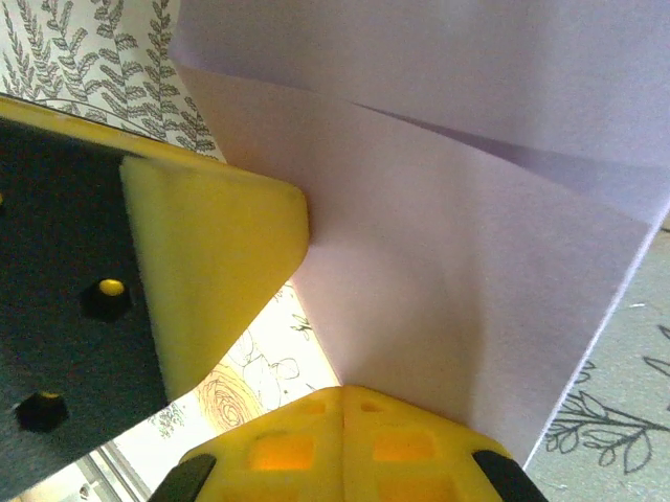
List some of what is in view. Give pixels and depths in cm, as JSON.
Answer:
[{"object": "paper", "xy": [461, 272], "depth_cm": 6.6}]

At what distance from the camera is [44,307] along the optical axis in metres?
0.05

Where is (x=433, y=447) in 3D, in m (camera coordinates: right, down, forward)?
(0.016, 0.032, 0.066)

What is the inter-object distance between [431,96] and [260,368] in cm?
8.4

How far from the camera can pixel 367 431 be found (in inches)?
2.76

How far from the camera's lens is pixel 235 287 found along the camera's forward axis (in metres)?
0.07

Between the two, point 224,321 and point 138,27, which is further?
point 138,27

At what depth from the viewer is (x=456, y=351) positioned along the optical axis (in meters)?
0.07

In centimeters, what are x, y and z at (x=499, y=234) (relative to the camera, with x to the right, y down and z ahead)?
(2.4, -0.2, 6.0)

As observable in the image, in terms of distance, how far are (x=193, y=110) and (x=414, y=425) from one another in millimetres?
86

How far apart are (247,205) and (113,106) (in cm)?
8.7

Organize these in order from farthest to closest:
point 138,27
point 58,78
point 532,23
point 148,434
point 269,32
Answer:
1. point 148,434
2. point 58,78
3. point 138,27
4. point 269,32
5. point 532,23

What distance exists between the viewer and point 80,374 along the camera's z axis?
5.3cm

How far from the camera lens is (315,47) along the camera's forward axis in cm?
7.2

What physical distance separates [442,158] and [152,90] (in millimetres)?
85

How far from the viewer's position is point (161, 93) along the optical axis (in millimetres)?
106

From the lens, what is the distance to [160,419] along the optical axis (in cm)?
17.2

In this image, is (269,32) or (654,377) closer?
(654,377)
